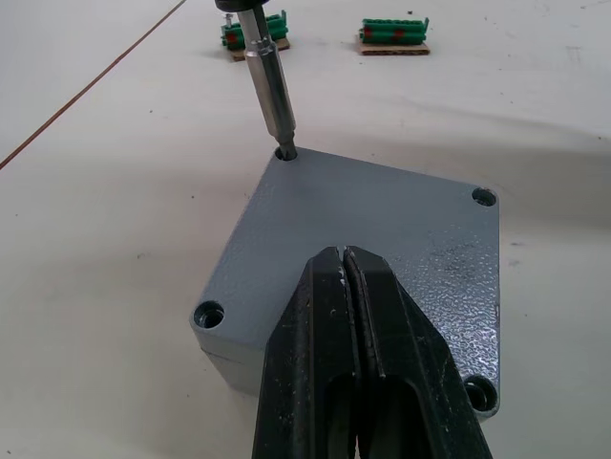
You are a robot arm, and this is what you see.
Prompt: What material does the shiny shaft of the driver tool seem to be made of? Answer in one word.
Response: Metal

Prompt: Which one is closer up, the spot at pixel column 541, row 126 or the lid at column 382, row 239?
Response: lid at column 382, row 239

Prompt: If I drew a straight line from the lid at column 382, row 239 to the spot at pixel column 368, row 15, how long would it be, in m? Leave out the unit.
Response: 0.261

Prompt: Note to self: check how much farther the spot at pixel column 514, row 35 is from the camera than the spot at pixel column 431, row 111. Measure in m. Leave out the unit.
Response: 0.061

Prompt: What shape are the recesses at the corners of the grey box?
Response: Round

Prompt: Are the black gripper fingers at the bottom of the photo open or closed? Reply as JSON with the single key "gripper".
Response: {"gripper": "closed"}

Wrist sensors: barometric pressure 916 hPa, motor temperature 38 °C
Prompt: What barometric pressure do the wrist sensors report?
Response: 916 hPa

